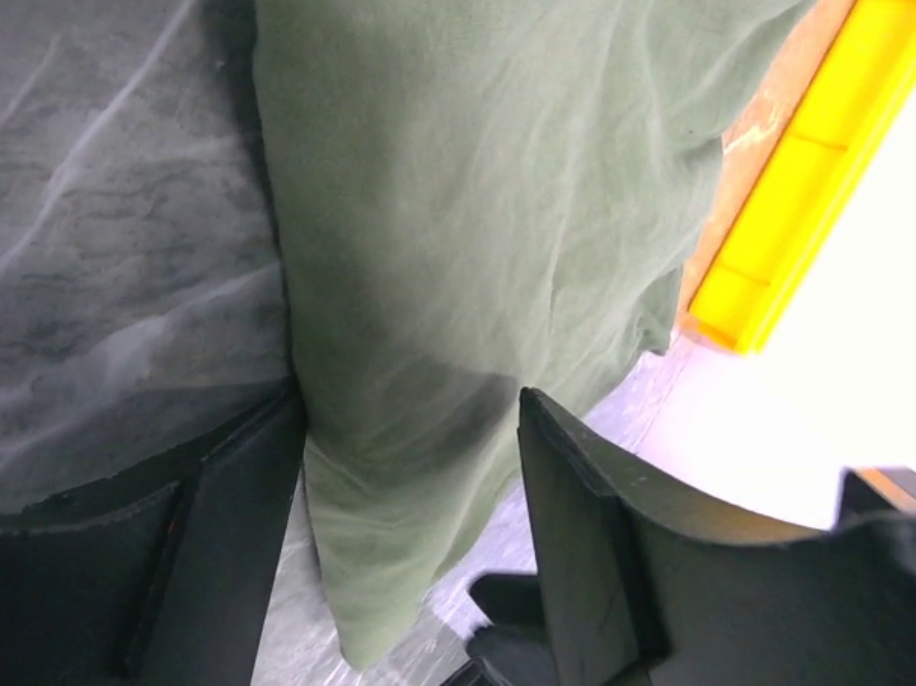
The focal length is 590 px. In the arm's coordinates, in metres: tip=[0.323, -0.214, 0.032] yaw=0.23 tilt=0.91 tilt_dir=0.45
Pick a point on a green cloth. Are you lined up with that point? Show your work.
Green cloth: at (495, 130)
Spot straight below the gripper: (406, 397)
Error right in the image ~ 0.029 m
Error up in the image ~ 0.061 m
Image right, in the arm's axes = (cos(yaw), sin(yaw)) = (cos(0.23), sin(0.23)) = (0.974, 0.228)
Image up, in the arm's axes = (-sin(yaw), cos(yaw)) = (-0.228, 0.974)
Move = error right * image right + error up * image up = 0.029 * (0.974, 0.228) + 0.061 * (-0.228, 0.974) = (0.014, 0.066) m
Target = tip + move = (0.323, -0.214) + (0.014, 0.066) = (0.337, -0.148) m
Distance to move = sqrt(0.014**2 + 0.066**2) = 0.067 m
Lined up (within 0.02 m)? 0.067 >= 0.02, so no
